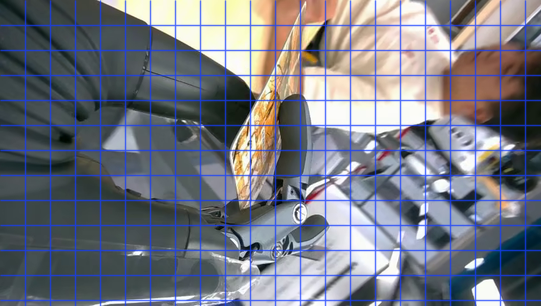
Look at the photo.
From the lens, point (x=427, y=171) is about 177 cm away.
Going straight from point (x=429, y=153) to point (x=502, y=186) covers 42 cm.
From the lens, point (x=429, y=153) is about 179 cm away.
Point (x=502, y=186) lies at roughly 158 cm from the camera.
